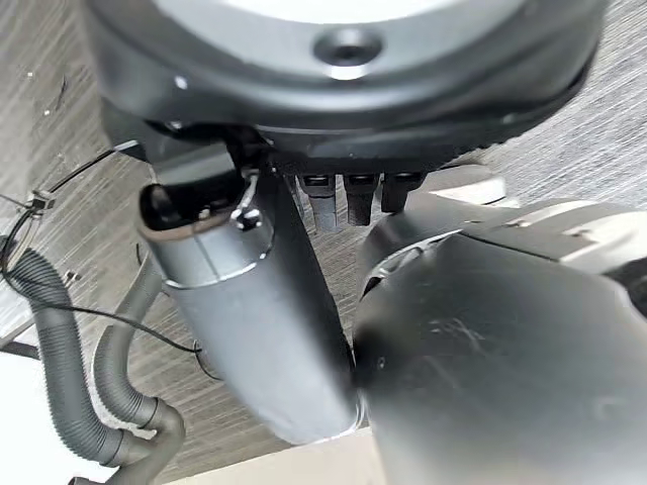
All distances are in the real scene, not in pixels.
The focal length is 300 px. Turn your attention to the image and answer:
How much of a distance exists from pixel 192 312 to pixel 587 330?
100mm

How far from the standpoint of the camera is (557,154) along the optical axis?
1.663ft

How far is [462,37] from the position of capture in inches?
1.67

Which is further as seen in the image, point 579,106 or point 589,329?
point 579,106

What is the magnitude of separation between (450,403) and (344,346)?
1.28 inches

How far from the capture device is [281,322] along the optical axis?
73 millimetres

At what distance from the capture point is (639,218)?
0.103 m

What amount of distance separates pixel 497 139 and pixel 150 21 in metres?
0.062

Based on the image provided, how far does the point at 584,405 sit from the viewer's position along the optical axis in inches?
2.53

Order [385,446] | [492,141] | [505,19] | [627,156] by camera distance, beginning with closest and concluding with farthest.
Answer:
[505,19]
[492,141]
[385,446]
[627,156]

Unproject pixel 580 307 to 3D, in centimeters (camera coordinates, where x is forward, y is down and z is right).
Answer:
(8.4, 1.6, 7.2)

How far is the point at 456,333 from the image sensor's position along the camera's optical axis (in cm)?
9.1

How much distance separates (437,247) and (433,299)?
0.035 metres

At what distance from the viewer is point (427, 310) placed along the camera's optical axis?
0.103 meters

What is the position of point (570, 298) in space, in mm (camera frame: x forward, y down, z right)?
(86, 13, 71)

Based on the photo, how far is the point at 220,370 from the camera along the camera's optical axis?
8.1cm

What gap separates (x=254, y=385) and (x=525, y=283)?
88 millimetres

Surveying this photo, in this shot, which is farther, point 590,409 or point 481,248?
point 481,248

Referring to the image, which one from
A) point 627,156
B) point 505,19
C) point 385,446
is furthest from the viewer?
point 627,156

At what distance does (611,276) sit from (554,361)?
0.038 metres

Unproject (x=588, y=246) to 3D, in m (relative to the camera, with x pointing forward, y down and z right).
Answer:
(0.099, -0.002, 0.088)

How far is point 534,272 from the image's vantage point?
98 mm
